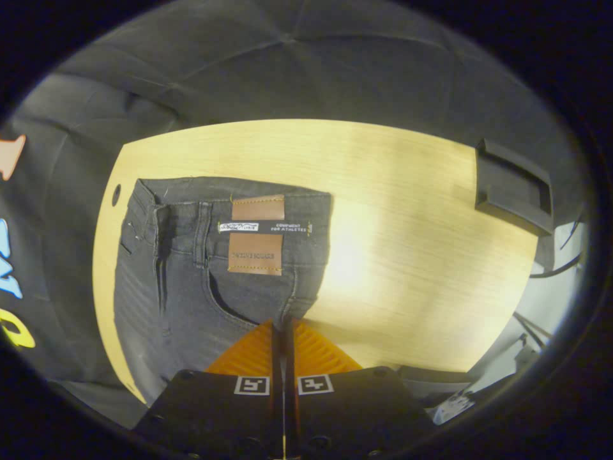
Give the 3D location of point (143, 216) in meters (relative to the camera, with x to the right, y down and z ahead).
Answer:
(-0.220, -0.024, 0.214)

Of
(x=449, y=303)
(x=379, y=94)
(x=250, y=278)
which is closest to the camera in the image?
(x=449, y=303)

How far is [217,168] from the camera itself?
0.621ft

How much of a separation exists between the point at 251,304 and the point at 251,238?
0.059 meters

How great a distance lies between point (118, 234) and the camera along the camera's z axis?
278 millimetres

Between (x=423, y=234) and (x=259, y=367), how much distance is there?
0.437 feet

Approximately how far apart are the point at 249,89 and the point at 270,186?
0.375 metres

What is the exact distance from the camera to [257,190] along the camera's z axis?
0.161 metres

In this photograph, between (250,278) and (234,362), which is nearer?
(234,362)

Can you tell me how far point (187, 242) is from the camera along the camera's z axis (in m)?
0.172

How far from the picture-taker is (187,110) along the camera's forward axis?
452 mm

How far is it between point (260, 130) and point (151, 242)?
195 millimetres

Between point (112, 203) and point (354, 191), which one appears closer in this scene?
point (354, 191)

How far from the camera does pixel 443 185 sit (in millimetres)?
124

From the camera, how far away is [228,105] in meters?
0.417

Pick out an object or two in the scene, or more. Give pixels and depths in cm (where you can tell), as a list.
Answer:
- black rectangular tray (513, 185)
- waist (229, 191): 17.0 cm
- narrow white-printed strip (264, 227)

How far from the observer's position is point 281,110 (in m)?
0.412

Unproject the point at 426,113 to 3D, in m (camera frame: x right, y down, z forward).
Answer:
(0.236, -0.246, 0.274)
